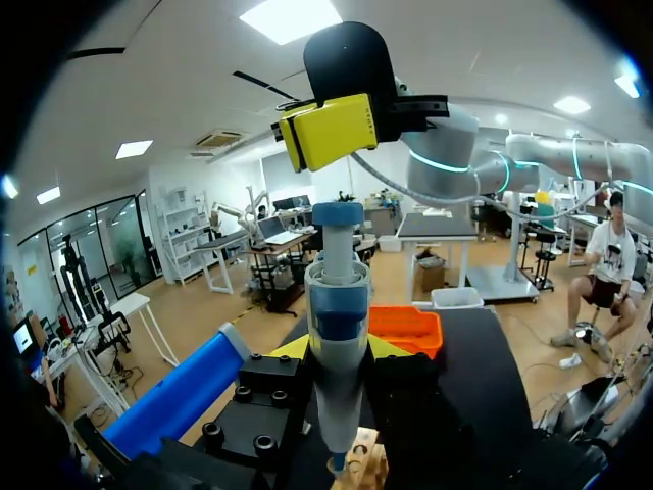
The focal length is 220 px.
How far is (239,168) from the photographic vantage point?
537.5 centimetres

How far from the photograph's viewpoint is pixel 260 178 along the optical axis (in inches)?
241.67

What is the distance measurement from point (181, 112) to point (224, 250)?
3.55 meters

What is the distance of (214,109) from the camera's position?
2.10 m

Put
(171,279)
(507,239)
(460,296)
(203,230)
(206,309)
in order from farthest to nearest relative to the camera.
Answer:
(203,230) → (171,279) → (507,239) → (206,309) → (460,296)

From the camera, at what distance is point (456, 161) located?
0.24 m

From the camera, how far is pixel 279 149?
5133mm

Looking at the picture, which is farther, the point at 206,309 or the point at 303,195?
the point at 303,195

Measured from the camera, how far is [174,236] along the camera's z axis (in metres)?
3.47

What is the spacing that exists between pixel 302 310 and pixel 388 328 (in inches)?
70.06

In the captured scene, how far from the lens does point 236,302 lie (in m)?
2.63

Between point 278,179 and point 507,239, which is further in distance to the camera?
point 278,179

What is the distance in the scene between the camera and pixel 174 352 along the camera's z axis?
1.62 metres

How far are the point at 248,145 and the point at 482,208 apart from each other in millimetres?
5147

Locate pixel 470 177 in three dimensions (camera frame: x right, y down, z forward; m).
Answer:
(0.202, -0.117, 0.264)

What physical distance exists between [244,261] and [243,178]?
2.72 metres

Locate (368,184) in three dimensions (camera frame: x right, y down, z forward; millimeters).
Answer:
(790, -1712, 5014)

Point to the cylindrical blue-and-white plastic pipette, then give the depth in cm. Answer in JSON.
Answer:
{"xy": [337, 305], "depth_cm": 8.7}
